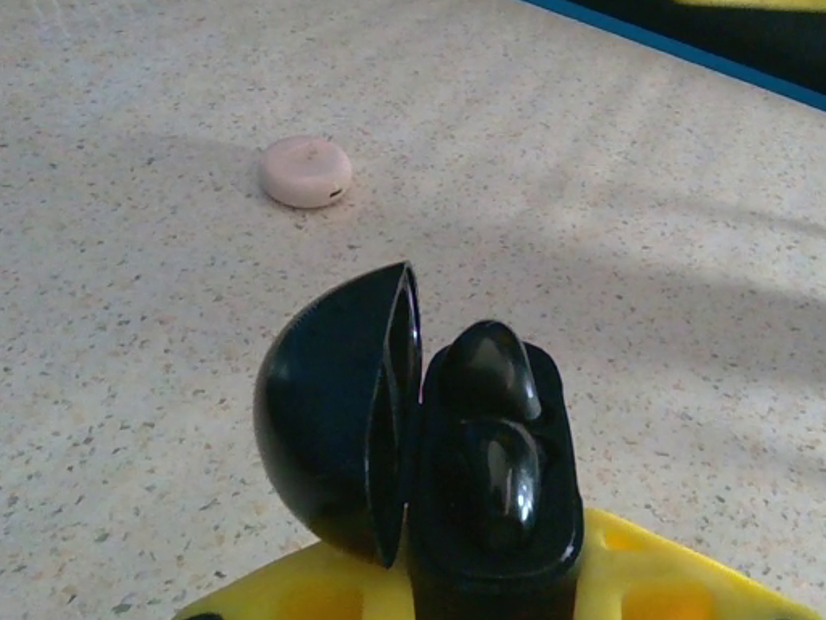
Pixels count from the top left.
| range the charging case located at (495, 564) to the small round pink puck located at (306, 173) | 0.304 metres |
